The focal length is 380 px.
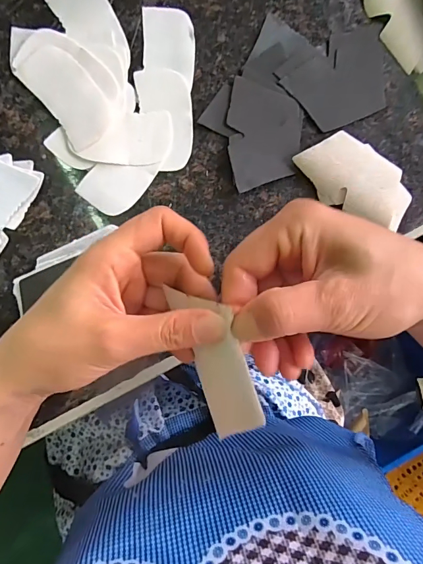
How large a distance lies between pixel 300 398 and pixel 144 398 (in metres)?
0.176

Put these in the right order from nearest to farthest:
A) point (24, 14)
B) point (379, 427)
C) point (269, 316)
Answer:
point (269, 316) → point (24, 14) → point (379, 427)

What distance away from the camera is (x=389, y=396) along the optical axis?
0.782 meters

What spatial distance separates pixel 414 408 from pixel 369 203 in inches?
22.87

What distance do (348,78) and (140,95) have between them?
0.185 meters

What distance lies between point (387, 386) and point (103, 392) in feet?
2.154

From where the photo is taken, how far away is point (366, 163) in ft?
1.102

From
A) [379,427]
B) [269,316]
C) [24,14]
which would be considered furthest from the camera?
[379,427]

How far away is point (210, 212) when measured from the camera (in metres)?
0.336

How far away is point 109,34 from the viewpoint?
0.323 m

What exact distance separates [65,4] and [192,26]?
0.108 metres

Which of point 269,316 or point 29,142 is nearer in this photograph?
point 269,316

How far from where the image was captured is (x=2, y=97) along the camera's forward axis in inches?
12.58

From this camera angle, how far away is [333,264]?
191 millimetres

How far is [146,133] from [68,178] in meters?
0.077

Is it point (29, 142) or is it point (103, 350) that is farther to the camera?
point (29, 142)

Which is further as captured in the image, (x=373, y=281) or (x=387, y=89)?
(x=387, y=89)

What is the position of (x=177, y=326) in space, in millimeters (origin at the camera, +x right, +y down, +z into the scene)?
(-18, 23, 198)

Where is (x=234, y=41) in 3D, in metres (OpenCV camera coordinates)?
(0.020, -0.211, 0.335)

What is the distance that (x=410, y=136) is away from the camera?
351mm

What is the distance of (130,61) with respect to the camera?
32.7cm

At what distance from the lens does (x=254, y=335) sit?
0.189 metres

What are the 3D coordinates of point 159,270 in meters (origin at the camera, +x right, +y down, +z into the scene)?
(-0.032, -0.007, 0.233)
